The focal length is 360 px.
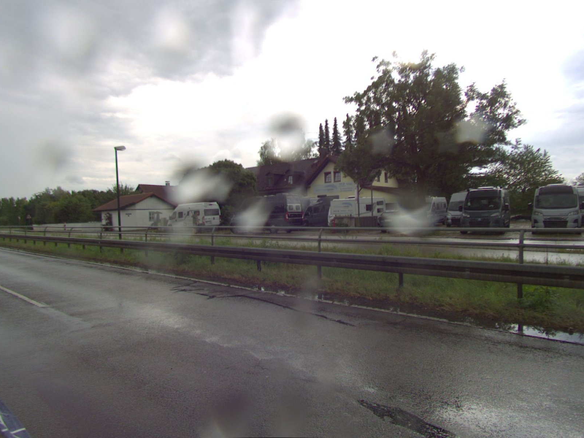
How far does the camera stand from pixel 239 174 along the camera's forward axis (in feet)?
119

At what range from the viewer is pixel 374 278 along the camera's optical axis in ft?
28.1

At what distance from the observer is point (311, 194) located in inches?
1569

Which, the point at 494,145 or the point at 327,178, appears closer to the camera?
the point at 494,145

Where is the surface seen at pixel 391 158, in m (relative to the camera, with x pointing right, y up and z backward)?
(5.81, 3.42, -21.53)

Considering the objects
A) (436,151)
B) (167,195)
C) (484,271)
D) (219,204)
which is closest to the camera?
(484,271)

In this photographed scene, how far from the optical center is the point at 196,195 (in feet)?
115

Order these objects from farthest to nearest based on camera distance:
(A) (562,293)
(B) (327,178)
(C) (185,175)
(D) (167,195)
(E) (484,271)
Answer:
(D) (167,195)
(B) (327,178)
(C) (185,175)
(A) (562,293)
(E) (484,271)

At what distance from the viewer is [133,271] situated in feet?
36.1

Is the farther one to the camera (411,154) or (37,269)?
(411,154)

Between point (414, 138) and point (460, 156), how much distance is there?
3.86 meters

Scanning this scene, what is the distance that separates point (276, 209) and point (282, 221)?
7.86ft

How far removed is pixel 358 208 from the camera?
29939mm

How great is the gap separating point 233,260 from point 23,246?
1802 centimetres

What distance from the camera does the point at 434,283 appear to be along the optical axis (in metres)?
8.12

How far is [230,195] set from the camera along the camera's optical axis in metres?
35.7

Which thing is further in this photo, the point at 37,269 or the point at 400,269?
the point at 37,269

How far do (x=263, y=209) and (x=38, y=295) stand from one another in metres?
20.8

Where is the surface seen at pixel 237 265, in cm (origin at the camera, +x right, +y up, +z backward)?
(-165, -135, -1083)

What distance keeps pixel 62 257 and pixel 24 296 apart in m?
10.9

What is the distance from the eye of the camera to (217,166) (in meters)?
35.8

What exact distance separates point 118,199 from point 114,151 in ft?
116

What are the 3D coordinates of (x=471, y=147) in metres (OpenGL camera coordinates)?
(8.82, 3.43, -18.30)
